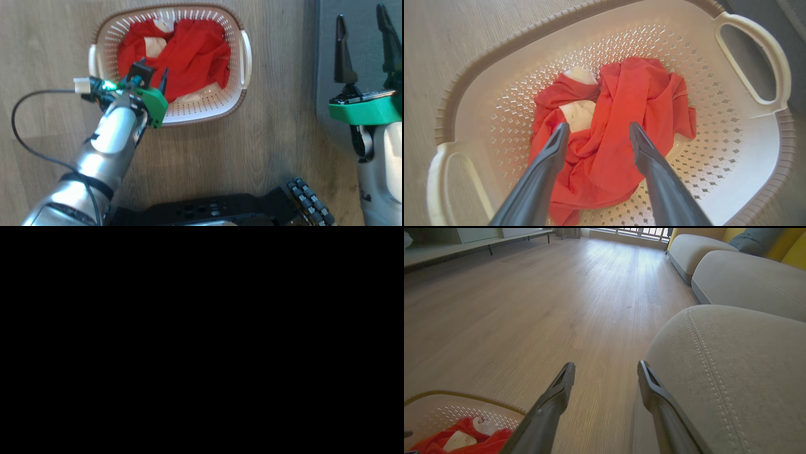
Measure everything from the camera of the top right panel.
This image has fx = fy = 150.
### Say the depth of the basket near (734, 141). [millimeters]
181 mm

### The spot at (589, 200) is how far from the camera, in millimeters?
188 mm

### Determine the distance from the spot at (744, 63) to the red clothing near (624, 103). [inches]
13.6 in

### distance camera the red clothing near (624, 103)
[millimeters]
186 mm

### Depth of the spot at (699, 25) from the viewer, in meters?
0.164 m

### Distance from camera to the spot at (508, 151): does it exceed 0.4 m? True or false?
false

